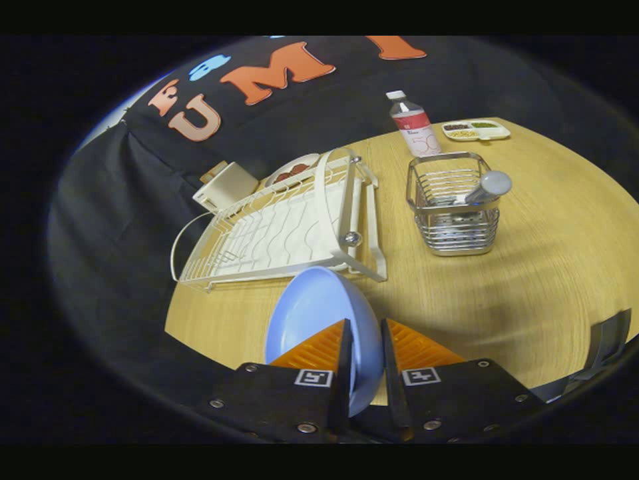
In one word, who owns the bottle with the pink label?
Unknown

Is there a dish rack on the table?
Yes, there is a dish rack on the table.

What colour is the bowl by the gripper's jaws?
The bowl is blue.

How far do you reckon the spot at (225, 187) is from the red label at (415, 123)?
About 55.2 centimeters.

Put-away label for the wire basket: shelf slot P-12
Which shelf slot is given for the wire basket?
The wire basket's shelf slot is P-12.

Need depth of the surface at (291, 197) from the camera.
Roughly 49.9 centimeters from the viewpoint.

